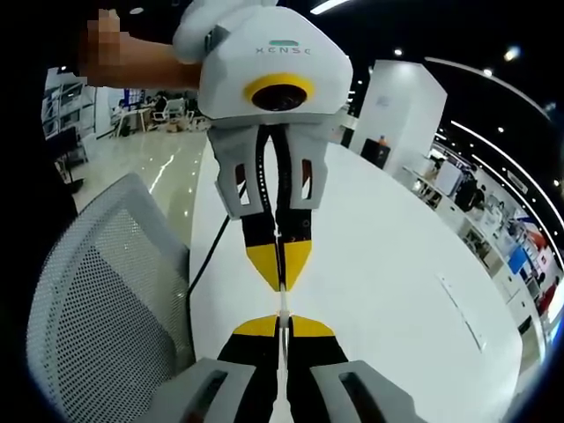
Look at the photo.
The surface at (374, 96) or the surface at (403, 276): which one is nearer the camera? the surface at (403, 276)
